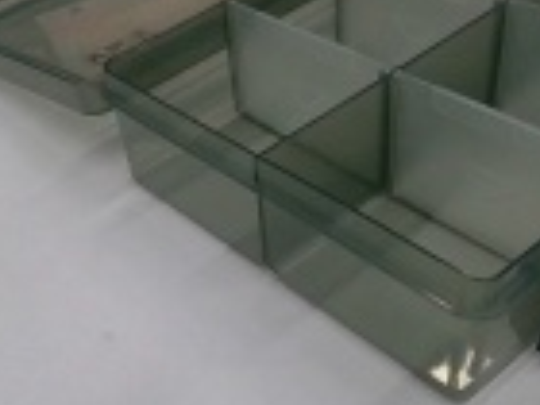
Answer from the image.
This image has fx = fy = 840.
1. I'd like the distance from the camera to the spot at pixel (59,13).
34 cm.
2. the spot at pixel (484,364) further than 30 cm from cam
No.
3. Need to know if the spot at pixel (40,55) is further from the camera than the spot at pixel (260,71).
Yes.
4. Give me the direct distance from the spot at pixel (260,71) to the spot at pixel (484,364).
12 cm.
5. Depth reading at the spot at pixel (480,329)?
17 cm.
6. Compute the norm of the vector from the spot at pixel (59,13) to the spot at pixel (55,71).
6 cm.
